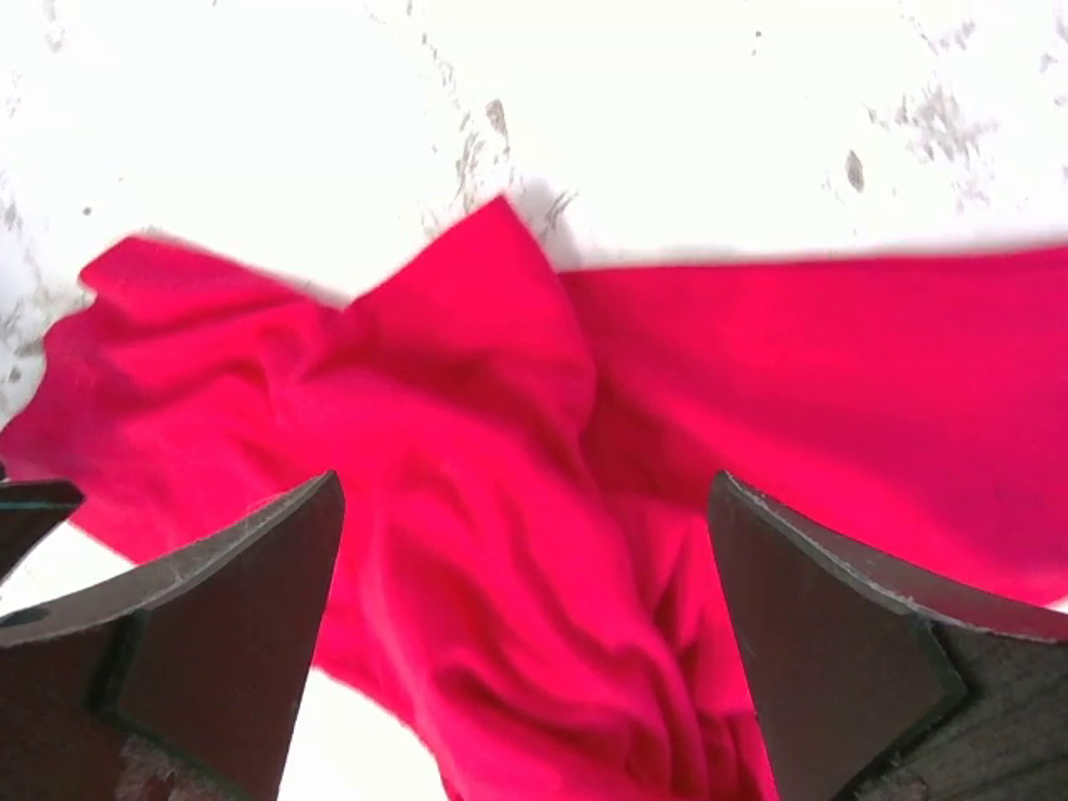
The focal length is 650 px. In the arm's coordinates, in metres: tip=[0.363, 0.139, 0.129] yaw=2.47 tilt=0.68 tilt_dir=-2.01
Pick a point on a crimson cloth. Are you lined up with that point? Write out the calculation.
Crimson cloth: pixel (524, 424)
Spot straight below the gripper: (571, 410)
Offset right in the image ≈ -0.015 m
Offset up in the image ≈ -0.003 m
Image right, in the arm's axes = (cos(yaw), sin(yaw)) = (cos(2.47), sin(2.47)) = (-0.783, 0.622)
Image up, in the arm's axes = (-sin(yaw), cos(yaw)) = (-0.622, -0.783)
Move = offset right × image right + offset up × image up = -0.015 × (-0.783, 0.622) + (-0.003) × (-0.622, -0.783) = (0.014, -0.007) m
Goal = tip + move = (0.363, 0.139) + (0.014, -0.007) = (0.377, 0.132) m
Distance to move = √(0.014² + (-0.007)²) = 0.016 m
Lined up (within 0.02 m)? 0.016 < 0.02, so yes
